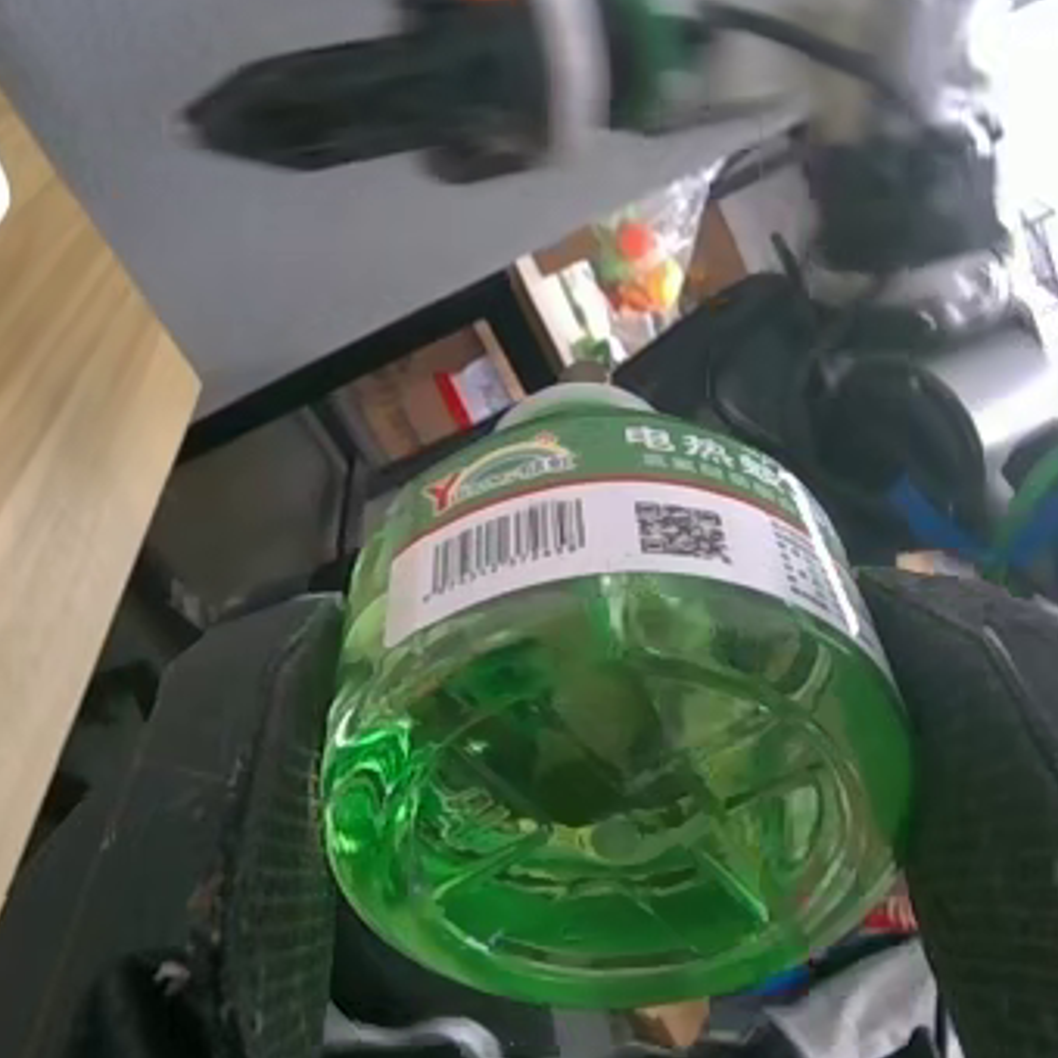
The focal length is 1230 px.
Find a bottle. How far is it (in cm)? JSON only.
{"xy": [617, 751], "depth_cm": 8.6}
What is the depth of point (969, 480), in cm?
35.8
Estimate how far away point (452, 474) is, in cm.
9.8
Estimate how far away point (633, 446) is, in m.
0.092
